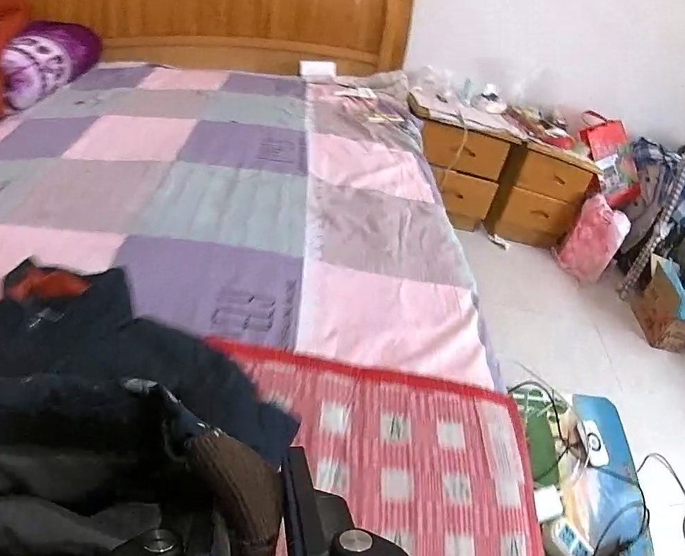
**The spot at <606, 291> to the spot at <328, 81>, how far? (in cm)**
171.3 centimeters

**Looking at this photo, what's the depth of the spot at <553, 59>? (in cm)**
171.2 centimeters

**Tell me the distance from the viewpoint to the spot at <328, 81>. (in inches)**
65.0 inches

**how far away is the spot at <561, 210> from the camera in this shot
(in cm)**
191.9 centimeters

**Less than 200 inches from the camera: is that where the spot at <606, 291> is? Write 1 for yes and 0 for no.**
1

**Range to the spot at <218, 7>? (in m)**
1.485 meters

